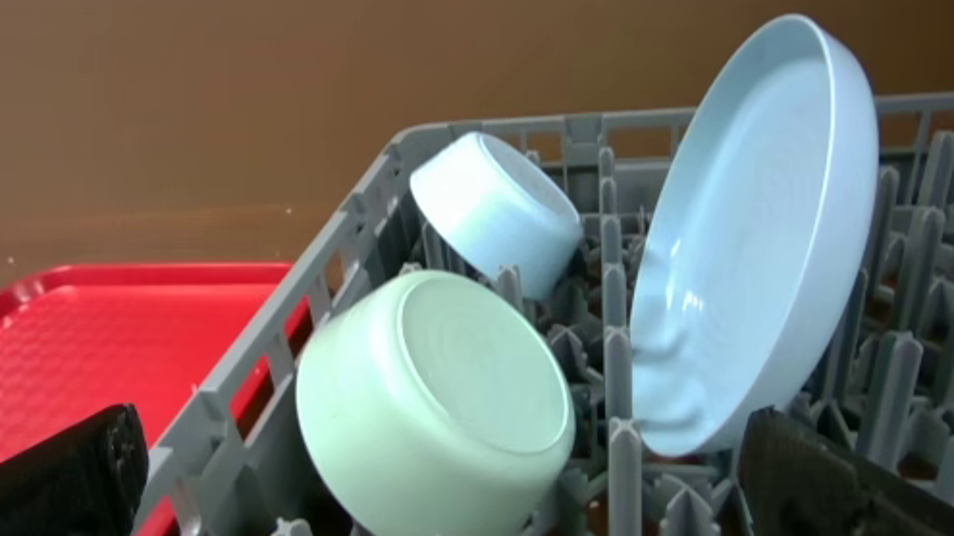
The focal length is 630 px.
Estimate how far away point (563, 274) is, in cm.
39.5
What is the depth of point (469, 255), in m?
0.356
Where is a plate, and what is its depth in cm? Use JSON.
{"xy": [758, 240], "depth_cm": 28.9}
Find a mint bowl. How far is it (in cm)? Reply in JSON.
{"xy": [434, 388], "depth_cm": 22.0}
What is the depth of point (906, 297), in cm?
34.1
